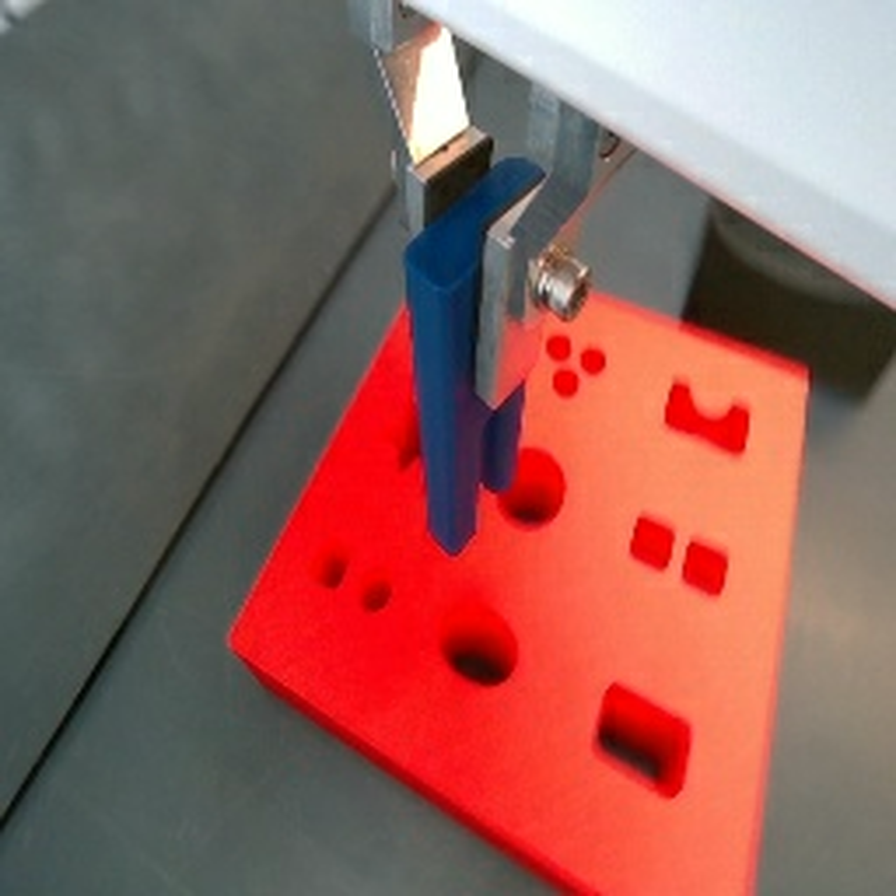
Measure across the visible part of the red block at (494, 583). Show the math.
Physical span ≈ 23.9 cm
Edges: (272, 559), (780, 616)
Span in pixels = √((780 - 272)² + (616 - 559)²) = 511 px
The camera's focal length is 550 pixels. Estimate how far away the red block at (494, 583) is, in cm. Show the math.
Depth = focal length · physical span / span in pixels = 550 · 23.9 / 511 = 25.7 cm
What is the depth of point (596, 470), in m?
0.282
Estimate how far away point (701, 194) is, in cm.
44.2
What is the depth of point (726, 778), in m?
0.217
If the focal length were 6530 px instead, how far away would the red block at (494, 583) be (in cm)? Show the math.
Depth = focal length · physical span / span in pixels = 6530 · 23.9 / 511 = 305.4 cm
